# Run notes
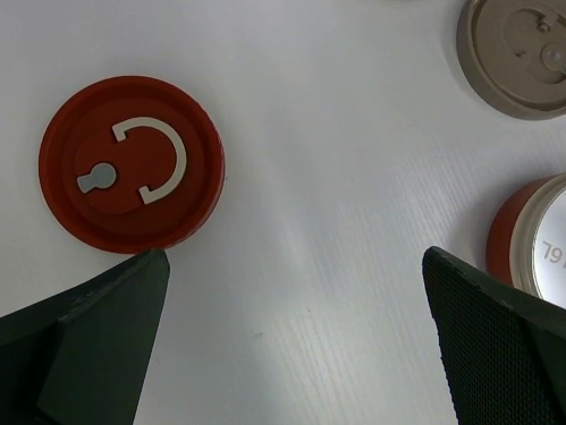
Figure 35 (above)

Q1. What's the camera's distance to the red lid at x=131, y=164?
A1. 280 millimetres

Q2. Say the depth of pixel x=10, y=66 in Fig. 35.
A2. 293 millimetres

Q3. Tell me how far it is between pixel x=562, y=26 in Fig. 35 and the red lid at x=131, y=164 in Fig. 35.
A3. 322 millimetres

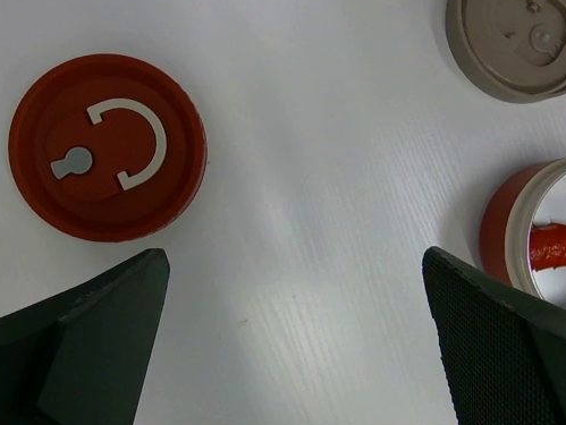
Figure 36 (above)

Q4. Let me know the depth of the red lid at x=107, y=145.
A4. 266 millimetres

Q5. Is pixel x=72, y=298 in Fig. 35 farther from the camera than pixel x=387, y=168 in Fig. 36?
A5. Nope

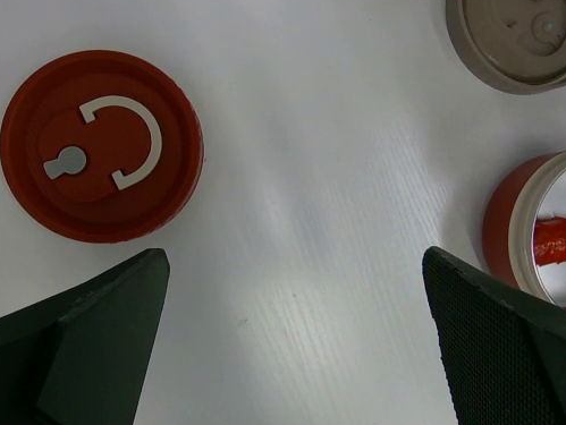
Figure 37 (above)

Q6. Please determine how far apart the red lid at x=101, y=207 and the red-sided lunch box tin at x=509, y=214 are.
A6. 247 millimetres

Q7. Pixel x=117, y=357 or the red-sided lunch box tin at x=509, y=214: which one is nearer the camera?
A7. Pixel x=117, y=357

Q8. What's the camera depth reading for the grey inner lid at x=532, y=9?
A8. 301 millimetres

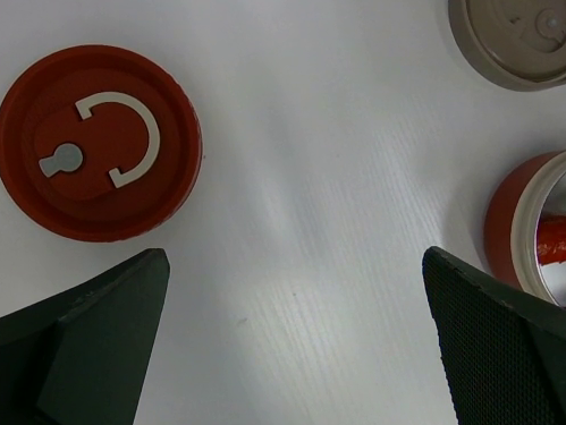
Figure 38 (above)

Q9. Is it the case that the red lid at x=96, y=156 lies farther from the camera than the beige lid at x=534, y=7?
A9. Nope

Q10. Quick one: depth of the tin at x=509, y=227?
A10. 266 millimetres

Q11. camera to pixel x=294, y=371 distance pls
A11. 288 millimetres

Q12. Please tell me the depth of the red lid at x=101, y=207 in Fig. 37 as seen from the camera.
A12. 264 millimetres

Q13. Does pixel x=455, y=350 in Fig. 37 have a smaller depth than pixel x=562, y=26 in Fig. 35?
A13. Yep

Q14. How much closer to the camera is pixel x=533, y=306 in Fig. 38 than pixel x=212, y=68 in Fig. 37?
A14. 188 millimetres

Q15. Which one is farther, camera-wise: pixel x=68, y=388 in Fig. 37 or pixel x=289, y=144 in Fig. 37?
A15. Pixel x=289, y=144 in Fig. 37

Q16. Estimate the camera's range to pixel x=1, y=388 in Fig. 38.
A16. 69 millimetres

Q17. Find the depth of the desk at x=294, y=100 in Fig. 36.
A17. 294 millimetres

